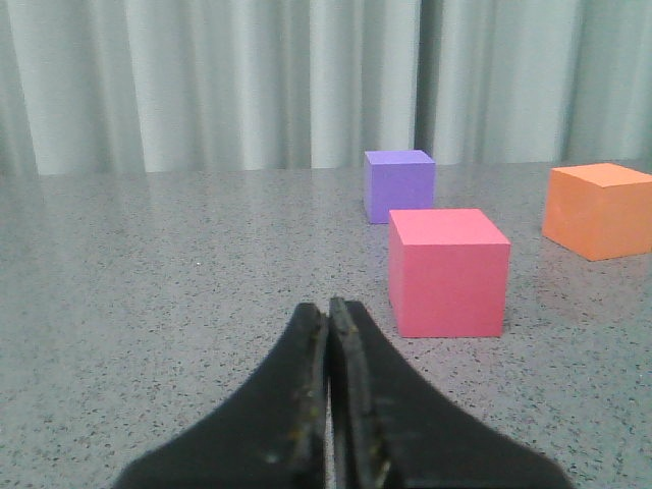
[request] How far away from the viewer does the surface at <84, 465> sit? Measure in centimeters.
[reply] 21.1 cm.
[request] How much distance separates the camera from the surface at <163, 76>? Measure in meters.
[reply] 0.651 m.
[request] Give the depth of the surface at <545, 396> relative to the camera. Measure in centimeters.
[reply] 24.7 cm.
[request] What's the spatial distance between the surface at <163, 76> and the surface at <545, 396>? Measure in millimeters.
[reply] 583 mm.
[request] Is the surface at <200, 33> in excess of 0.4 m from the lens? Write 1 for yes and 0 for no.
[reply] 1
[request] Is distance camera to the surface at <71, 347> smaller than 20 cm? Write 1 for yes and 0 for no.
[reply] 0
